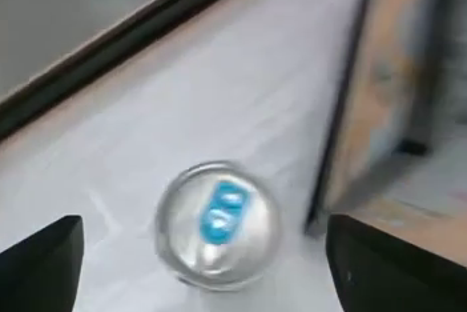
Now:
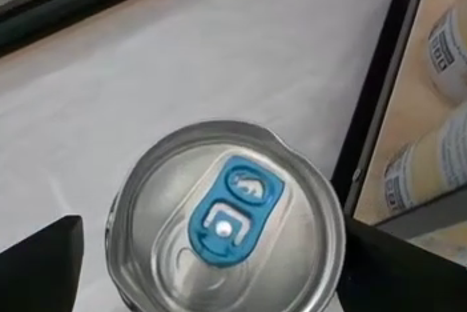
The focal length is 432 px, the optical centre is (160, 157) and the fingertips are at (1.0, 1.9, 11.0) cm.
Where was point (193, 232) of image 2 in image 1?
[202, 228]
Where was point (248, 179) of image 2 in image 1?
[229, 193]
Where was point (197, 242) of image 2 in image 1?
[205, 232]
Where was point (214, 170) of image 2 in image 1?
[211, 190]
